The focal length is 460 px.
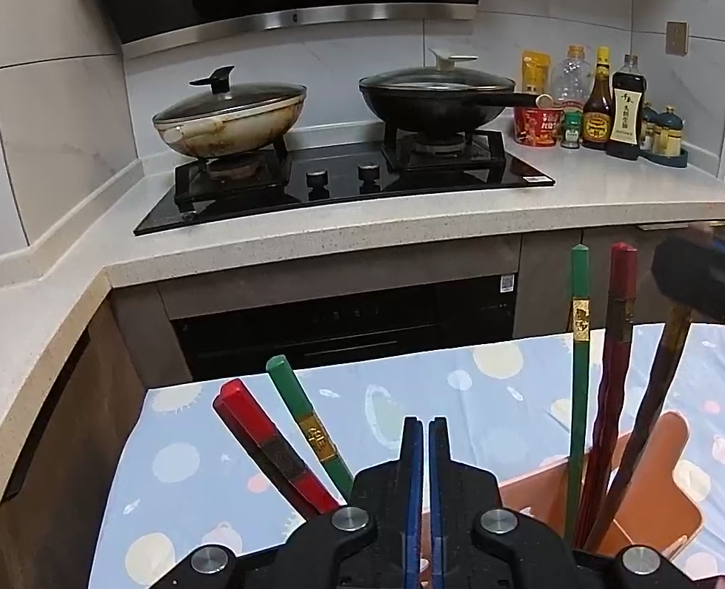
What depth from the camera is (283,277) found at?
68.8 cm

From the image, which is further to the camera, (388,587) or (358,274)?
(358,274)

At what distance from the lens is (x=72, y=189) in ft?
2.478

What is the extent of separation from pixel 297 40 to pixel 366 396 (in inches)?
37.31

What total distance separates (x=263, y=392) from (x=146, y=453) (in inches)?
5.28

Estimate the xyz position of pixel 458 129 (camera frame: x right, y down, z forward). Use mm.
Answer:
(181, -327, 846)

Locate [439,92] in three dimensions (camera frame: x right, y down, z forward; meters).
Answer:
(0.130, -0.367, 0.760)

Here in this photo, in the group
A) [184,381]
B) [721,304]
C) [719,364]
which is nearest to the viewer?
[721,304]

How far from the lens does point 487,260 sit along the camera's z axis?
2.358 ft

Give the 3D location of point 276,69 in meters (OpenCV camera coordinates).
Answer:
(-0.230, -0.563, 1.037)

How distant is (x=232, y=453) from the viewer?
377 mm

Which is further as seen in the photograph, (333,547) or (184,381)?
(184,381)

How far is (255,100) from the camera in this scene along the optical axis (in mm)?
772

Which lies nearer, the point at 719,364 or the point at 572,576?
the point at 572,576

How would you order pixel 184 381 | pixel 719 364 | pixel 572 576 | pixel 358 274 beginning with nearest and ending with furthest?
pixel 572 576
pixel 719 364
pixel 358 274
pixel 184 381

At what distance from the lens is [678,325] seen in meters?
0.110

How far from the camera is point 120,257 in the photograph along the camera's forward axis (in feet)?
2.126

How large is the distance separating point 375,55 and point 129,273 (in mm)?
796

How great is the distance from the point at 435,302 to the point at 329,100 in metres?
0.649

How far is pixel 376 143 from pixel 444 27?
0.370m

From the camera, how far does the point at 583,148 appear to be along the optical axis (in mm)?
1034

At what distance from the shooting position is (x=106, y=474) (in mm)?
545

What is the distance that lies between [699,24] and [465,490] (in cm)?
127.4
